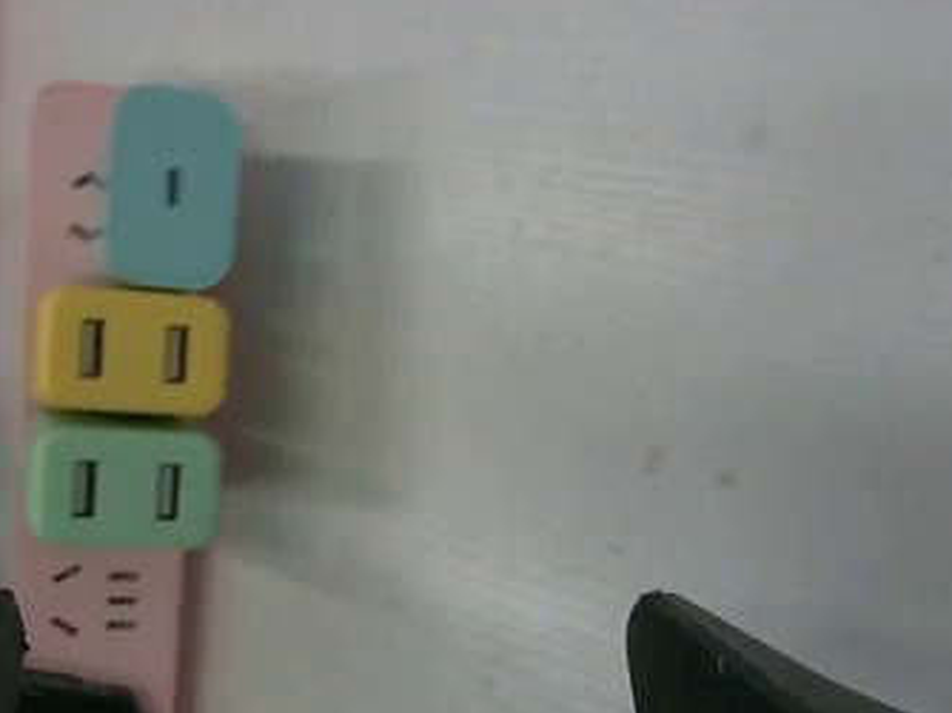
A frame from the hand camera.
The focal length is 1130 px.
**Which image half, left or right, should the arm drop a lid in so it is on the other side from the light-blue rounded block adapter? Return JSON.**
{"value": "right"}

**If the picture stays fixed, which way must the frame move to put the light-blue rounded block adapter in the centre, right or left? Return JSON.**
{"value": "left"}

